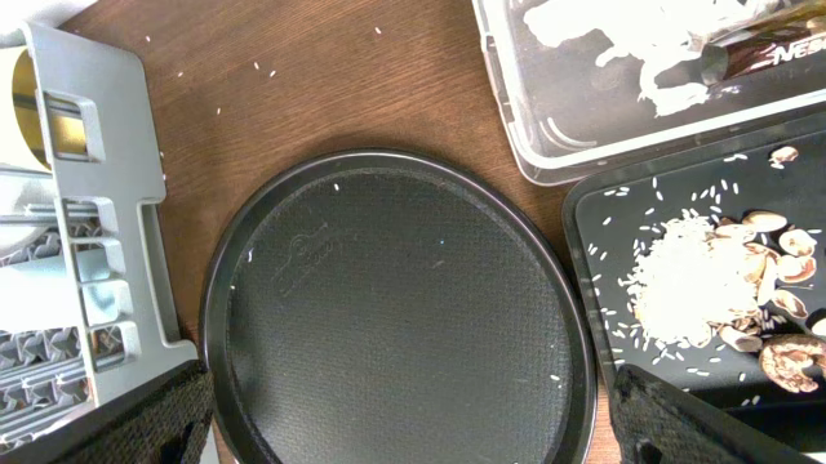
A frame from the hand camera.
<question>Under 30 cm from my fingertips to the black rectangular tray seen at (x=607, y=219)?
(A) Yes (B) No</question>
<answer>A</answer>
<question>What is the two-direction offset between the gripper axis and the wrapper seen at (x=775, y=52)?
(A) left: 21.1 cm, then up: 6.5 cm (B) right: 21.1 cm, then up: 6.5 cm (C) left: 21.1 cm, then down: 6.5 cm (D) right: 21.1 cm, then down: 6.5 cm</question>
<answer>B</answer>
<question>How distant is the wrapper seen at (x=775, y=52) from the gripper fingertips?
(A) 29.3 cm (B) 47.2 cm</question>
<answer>A</answer>
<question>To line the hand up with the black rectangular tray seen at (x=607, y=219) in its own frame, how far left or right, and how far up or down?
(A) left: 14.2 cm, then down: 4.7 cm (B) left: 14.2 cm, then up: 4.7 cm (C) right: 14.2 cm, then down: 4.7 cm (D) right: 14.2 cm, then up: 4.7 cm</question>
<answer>C</answer>
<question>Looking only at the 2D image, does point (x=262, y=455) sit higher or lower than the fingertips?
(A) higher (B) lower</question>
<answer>B</answer>
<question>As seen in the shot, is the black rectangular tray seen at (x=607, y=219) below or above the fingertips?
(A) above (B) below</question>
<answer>A</answer>
